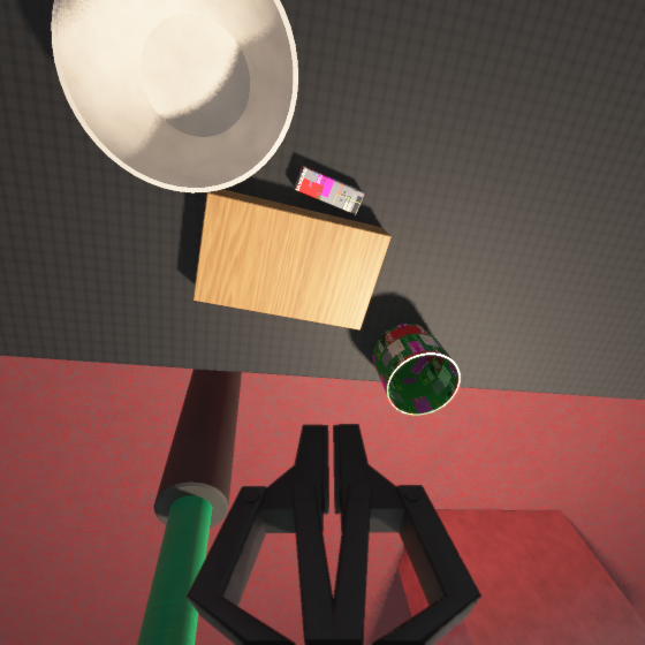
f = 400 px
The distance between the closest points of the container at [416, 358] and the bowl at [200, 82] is 21.5 cm.
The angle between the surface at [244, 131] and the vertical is 33 deg.
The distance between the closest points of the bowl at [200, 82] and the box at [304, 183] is 4.5 cm.
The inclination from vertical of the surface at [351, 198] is 90 deg.
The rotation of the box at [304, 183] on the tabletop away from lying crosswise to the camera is 23 deg.
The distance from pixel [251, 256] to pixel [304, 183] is 7.7 cm.
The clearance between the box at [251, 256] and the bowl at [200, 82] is 1.9 cm.
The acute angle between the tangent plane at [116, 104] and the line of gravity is 29 deg.
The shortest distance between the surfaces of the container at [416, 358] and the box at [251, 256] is 4.0 cm.
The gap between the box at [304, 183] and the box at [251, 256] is 0.8 cm.
